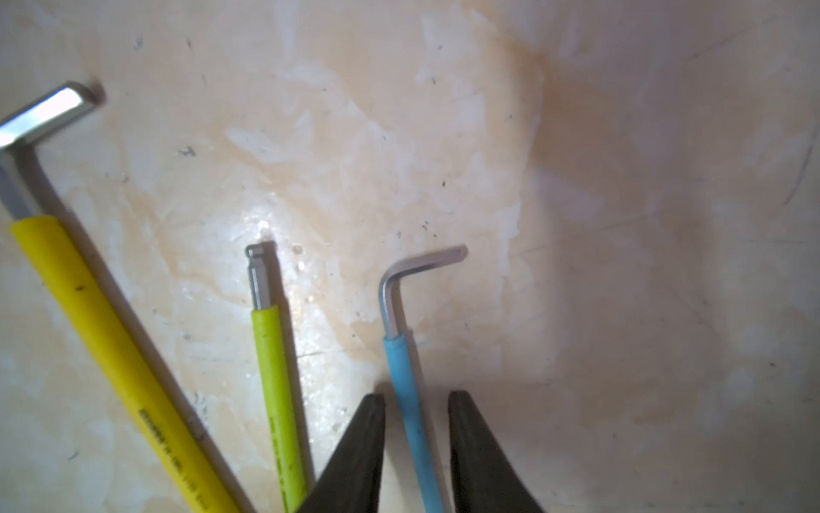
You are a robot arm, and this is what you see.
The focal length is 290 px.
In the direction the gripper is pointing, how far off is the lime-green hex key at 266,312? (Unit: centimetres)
~0.8 cm
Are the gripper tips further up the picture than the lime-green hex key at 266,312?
no
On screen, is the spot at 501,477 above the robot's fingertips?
no
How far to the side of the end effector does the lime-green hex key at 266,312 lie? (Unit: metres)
left by 0.045 m
